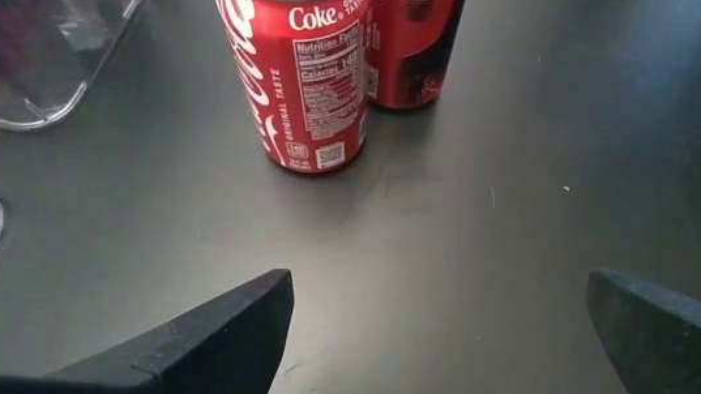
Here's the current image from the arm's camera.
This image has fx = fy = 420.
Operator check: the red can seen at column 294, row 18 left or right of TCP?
Left.
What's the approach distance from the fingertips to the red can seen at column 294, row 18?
8.0 cm.
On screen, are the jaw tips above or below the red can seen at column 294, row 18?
Below.
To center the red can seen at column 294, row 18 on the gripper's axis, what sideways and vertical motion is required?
Left 5.2 cm; up 7.2 cm.
